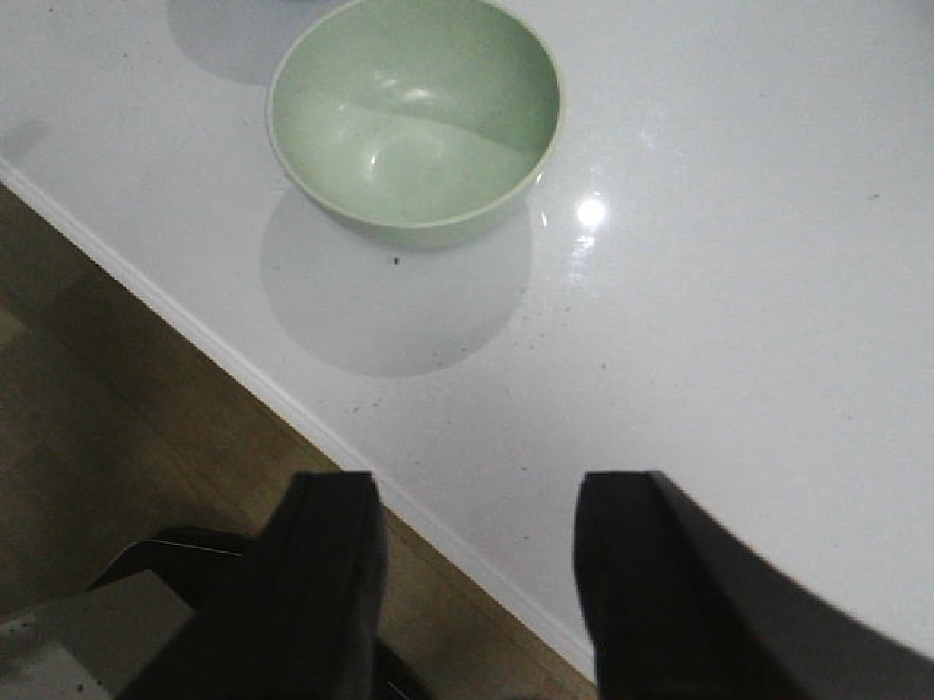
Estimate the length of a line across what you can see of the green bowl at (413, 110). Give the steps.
Real span ~ 12.8 cm
Edges: (267, 122), (558, 122)
Apparent span = 558 - 267 = 291 px
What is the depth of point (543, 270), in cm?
35.7
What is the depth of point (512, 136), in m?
0.36
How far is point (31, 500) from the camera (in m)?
1.10
